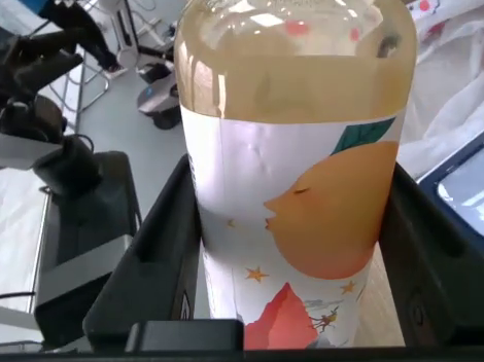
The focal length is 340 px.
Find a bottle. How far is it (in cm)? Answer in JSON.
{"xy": [295, 59], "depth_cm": 6.7}
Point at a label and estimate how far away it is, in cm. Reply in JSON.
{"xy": [292, 180], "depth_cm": 7.7}
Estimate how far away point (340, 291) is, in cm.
10.0
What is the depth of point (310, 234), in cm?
8.6
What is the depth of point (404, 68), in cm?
7.4
